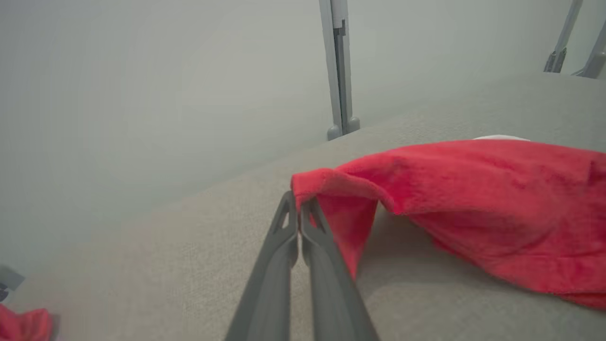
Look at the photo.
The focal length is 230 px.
What's farther from the viewpoint: the surface at [467, 64] or the garment near [473, 204]?
Answer:
Farther: the surface at [467, 64]
Is the separation between the surface at [462, 160] and the camera under 75mm? True or false?
Answer:
False.
Tell me whether the surface at [258, 87] is closer to the camera than the surface at [108, 50]. True or false?
Answer:
False.
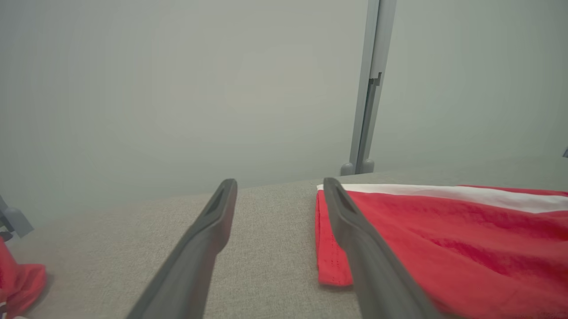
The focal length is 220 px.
What's farther from the viewpoint: the surface at [60, 12] or the surface at [41, 180]?
Answer:
Farther: the surface at [41, 180]
Is the separation between the plain pale grey wall near [177, 88] and the camera under 200mm? True or false?
Answer:
False.
Tell me whether the surface at [86, 196] is closer to the camera than the surface at [423, 108]. True or false?
Answer:
True.
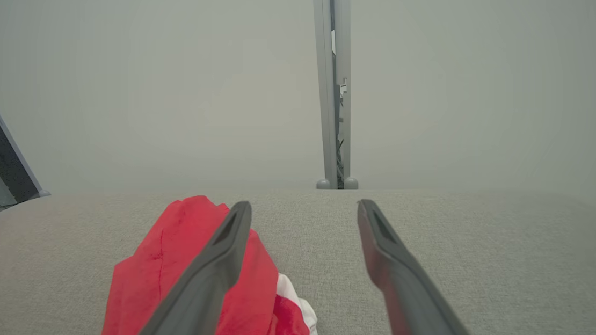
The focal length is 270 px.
What's farther from the viewpoint: the garment near [156, 271] or the surface at [424, 60]?
Answer:
Farther: the surface at [424, 60]
Is the separation between the surface at [379, 34] and the camera under 900mm? True or false?
Answer:
True.
Tell me whether the surface at [213, 102] is closer to the camera than the surface at [210, 214]. True or false?
Answer:
False.
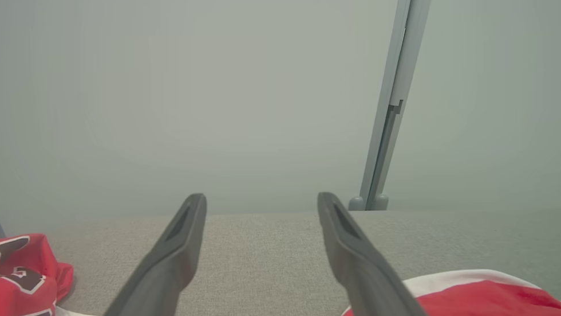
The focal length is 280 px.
What's farther from the viewpoint: the surface at [319, 166] or the surface at [111, 124]?
Answer:
Farther: the surface at [319, 166]
Is the separation between the surface at [233, 39] and the camera under 300mm? True or false?
Answer:
False.
Tell me whether the surface at [267, 243] is closer to the camera than the surface at [164, 22]. True or false?
Answer:
True.
